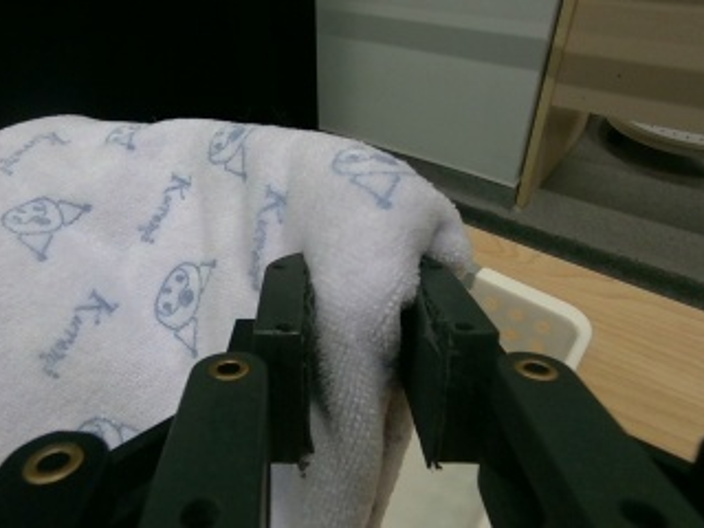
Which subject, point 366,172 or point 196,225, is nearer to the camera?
point 366,172

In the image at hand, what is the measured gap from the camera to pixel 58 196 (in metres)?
0.145

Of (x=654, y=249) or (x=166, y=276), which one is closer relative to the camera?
(x=166, y=276)

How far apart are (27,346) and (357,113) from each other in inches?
58.54

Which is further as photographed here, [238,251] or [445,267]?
[238,251]

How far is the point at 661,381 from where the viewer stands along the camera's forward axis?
0.323m

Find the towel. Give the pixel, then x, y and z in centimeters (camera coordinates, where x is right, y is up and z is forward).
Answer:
(357, 320), at (0.1, -1.0, 8.8)

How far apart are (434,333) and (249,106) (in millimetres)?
1208

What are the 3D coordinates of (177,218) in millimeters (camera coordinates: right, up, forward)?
(-51, 13, 136)

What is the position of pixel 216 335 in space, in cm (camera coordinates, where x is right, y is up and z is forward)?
(-3.1, -1.7, 10.9)

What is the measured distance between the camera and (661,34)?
106.0 cm

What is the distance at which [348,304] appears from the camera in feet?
0.288

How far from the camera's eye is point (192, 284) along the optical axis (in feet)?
0.397

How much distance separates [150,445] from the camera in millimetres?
62

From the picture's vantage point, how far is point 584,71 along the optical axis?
3.825ft

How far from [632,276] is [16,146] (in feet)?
4.459

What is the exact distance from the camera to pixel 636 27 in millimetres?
1070

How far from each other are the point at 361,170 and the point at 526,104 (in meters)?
1.298
